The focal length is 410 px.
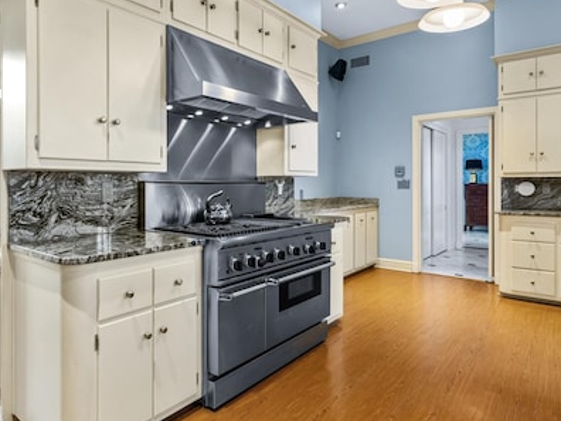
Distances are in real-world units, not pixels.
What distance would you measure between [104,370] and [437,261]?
6.43 metres

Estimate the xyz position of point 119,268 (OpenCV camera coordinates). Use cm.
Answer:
(-76, 27, 188)

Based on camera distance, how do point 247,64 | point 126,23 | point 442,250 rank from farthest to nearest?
point 442,250 → point 247,64 → point 126,23

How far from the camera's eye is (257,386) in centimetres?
269

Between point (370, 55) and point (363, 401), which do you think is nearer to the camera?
point (363, 401)

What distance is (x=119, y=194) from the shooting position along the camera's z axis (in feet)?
8.76

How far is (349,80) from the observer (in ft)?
22.4

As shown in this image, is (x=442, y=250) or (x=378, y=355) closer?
(x=378, y=355)

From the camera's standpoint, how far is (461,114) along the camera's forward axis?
5.86 metres

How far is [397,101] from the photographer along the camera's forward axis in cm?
642

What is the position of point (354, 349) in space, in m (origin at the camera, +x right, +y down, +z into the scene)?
(0.59, 1.11, 3.38)

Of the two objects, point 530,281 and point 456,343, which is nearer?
point 456,343

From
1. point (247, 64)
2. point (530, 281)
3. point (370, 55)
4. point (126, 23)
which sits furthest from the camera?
point (370, 55)

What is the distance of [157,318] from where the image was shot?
6.84ft

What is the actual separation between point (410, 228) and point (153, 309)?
501 cm

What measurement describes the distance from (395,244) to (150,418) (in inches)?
199

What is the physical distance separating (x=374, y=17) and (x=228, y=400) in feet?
18.0

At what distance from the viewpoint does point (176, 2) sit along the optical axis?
256 cm

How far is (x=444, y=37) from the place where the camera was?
5.96 m

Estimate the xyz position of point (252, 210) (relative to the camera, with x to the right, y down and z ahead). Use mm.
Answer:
(-257, -2, 3665)

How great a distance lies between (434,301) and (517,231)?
3.99 ft

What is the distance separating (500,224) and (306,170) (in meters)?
2.57

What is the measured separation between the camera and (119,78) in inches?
88.9
